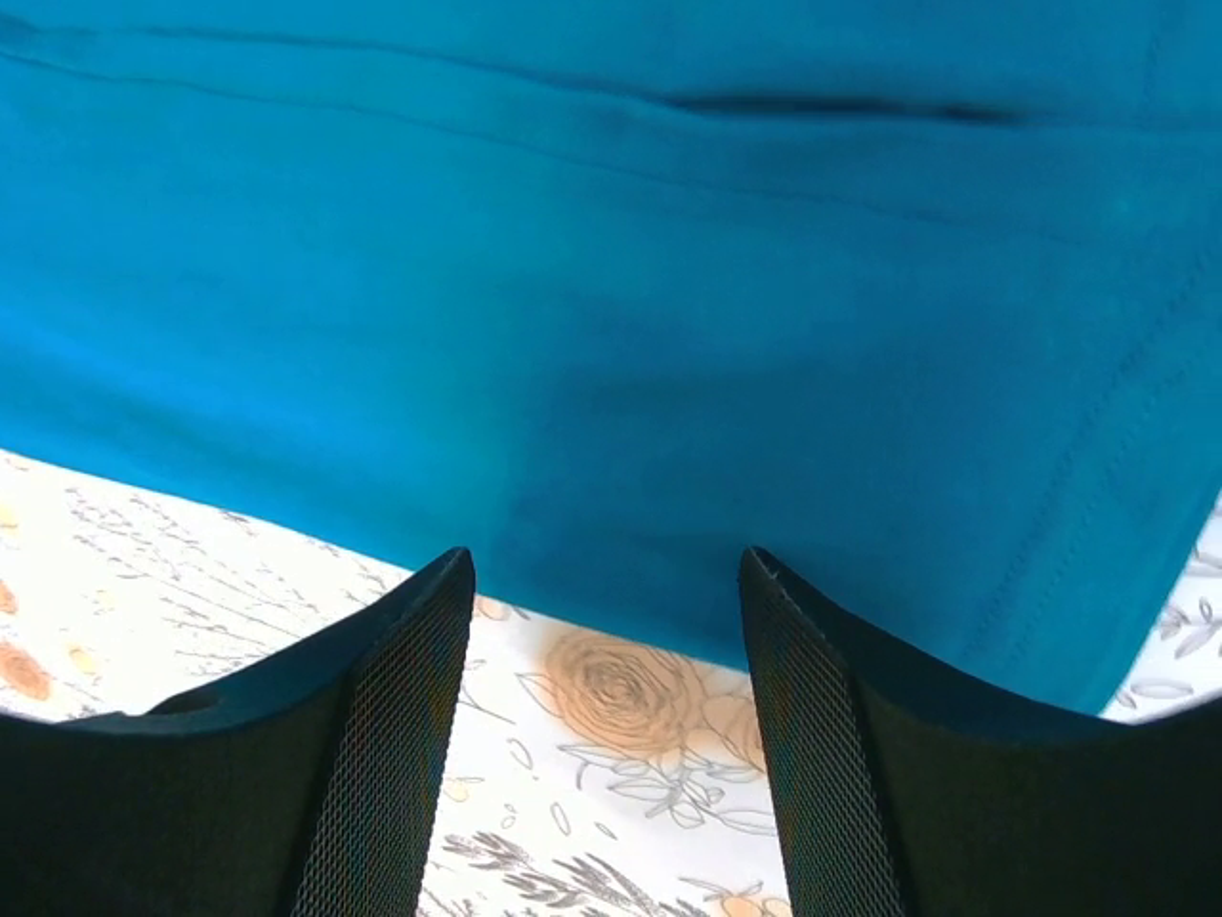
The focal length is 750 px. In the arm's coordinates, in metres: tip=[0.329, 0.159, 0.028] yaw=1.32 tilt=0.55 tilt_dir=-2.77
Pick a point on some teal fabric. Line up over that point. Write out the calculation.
Teal fabric: pixel (604, 295)
Going straight down, the gripper lands at: (621, 538)
Error right in the image ≈ -0.003 m
Error up in the image ≈ 0.051 m
Image right, in the arm's axes = (cos(yaw), sin(yaw)) = (cos(1.32), sin(1.32)) = (0.248, 0.969)
Image up, in the arm's axes = (-sin(yaw), cos(yaw)) = (-0.969, 0.248)
Move = error right × image right + error up × image up = -0.003 × (0.248, 0.969) + 0.051 × (-0.969, 0.248) = (-0.050, 0.010) m
New position = tip + move = (0.329, 0.159) + (-0.050, 0.010) = (0.279, 0.169) m
Distance to move = √((-0.050)² + 0.010²) = 0.051 m
Lined up already (within 0.02 m)? 0.051 ≥ 0.02, so no
